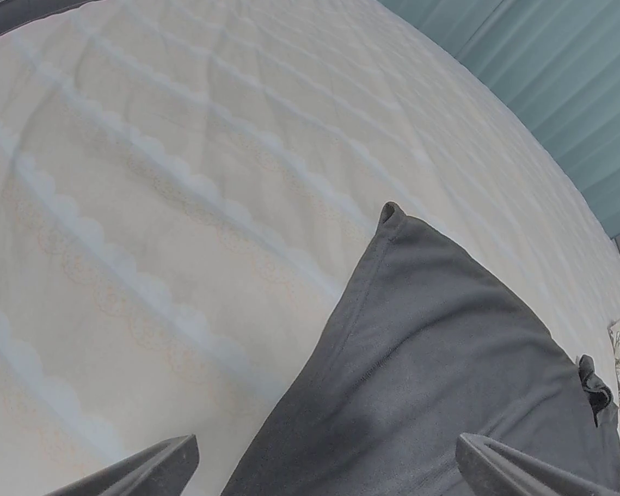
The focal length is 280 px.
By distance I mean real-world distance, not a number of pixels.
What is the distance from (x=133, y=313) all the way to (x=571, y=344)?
20.82 inches

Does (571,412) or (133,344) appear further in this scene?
(571,412)

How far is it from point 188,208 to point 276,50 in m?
0.29

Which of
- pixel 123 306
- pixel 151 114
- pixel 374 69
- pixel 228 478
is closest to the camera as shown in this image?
pixel 228 478

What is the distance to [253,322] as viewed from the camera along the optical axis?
16.1 centimetres

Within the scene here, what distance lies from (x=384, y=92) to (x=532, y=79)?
1.22 m

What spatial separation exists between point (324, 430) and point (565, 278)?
1.693 ft

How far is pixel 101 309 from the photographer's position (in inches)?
5.26

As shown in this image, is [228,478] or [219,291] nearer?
[228,478]

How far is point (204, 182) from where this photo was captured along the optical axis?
0.20 metres

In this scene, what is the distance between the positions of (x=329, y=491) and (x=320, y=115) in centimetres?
32.9

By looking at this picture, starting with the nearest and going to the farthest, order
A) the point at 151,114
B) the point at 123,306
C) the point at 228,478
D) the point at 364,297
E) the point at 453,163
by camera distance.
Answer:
the point at 228,478
the point at 123,306
the point at 364,297
the point at 151,114
the point at 453,163

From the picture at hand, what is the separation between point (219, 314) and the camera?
15.7 centimetres

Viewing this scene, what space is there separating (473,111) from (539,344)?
0.56m

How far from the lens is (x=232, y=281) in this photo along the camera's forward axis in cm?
16.9

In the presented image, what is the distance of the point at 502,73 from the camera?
1.08 meters

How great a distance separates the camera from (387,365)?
0.575 feet

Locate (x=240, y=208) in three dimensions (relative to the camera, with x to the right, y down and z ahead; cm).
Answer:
(-4.8, -2.8, 19.8)

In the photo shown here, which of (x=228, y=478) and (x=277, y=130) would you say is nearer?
(x=228, y=478)

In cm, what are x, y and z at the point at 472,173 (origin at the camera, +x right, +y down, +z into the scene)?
(23.8, -11.9, 38.6)

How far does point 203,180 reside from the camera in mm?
199

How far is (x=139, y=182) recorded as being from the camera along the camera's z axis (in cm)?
18.0

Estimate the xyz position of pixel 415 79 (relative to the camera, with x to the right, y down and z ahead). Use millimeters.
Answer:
(201, -342, 512)
